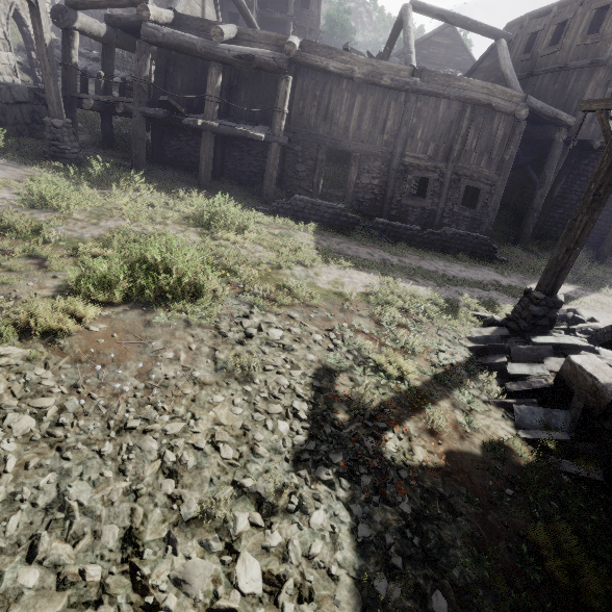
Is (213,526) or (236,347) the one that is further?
(236,347)

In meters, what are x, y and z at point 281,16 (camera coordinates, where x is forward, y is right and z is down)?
(24.11, -1.75, -21.20)

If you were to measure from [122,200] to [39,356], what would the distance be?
5.99 meters

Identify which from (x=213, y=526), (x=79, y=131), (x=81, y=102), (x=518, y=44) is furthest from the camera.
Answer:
(x=518, y=44)

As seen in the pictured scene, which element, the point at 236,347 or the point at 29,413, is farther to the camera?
the point at 236,347

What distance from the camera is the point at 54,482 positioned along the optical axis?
2.96m

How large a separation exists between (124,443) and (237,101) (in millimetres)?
13465

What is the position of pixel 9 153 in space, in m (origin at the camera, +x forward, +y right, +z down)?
(9.81, -8.50, -4.40)

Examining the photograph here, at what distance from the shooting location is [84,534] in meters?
2.70

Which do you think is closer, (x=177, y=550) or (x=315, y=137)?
(x=177, y=550)

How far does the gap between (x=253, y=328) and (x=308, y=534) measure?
3131mm

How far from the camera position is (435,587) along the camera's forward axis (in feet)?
9.47

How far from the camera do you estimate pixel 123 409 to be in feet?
12.1

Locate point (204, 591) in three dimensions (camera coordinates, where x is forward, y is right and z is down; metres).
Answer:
(2.55, -0.76, 2.14)

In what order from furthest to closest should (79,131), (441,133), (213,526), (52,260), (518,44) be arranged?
(518,44), (79,131), (441,133), (52,260), (213,526)

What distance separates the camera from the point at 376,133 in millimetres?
13511

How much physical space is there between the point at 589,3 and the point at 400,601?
21.9 meters

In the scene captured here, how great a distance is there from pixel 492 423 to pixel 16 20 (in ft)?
82.5

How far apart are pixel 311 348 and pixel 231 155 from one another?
452 inches

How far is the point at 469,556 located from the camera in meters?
3.16

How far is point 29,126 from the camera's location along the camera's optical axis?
41.2 feet

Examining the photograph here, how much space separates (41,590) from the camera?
2383mm

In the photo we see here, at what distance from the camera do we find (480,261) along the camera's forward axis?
37.2 feet
